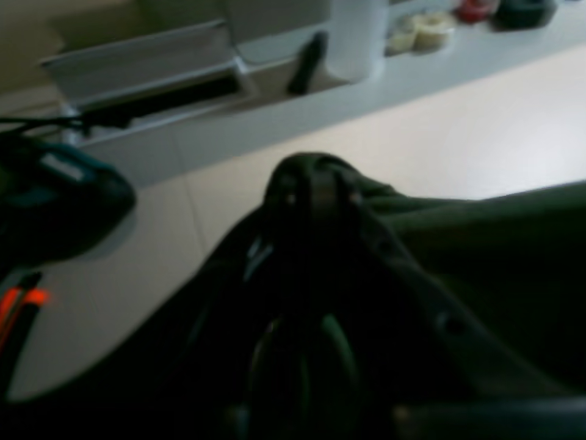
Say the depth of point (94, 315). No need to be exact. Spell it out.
Twenty-nine centimetres.

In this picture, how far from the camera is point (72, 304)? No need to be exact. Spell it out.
Thirty centimetres.

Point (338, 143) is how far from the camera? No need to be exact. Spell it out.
Thirty-seven centimetres.

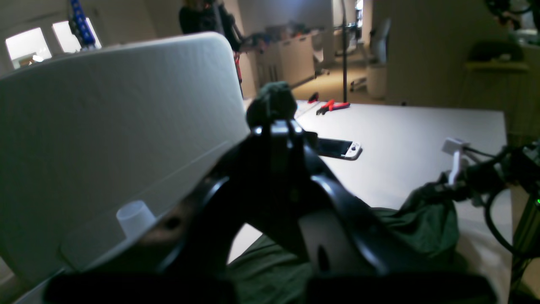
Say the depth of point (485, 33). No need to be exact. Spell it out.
One hundred fifty-eight centimetres.

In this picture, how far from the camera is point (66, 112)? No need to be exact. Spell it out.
Forty-seven centimetres.

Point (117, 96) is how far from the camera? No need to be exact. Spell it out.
Fifty-three centimetres.

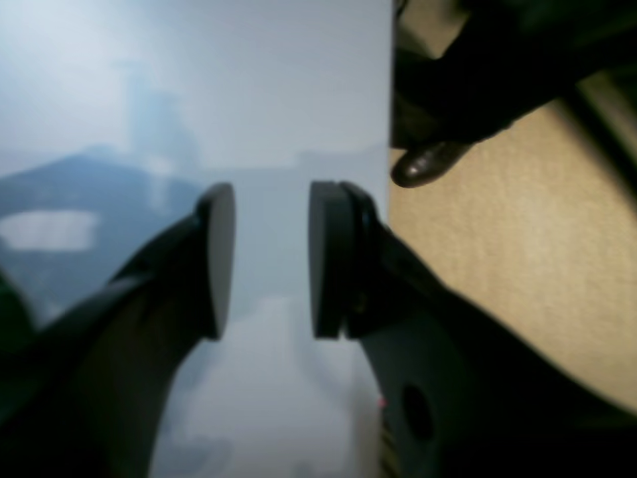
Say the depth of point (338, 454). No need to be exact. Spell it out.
Seventeen centimetres.

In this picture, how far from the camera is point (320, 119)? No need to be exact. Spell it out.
Twenty centimetres.

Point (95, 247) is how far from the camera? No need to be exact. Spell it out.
Seventeen centimetres.

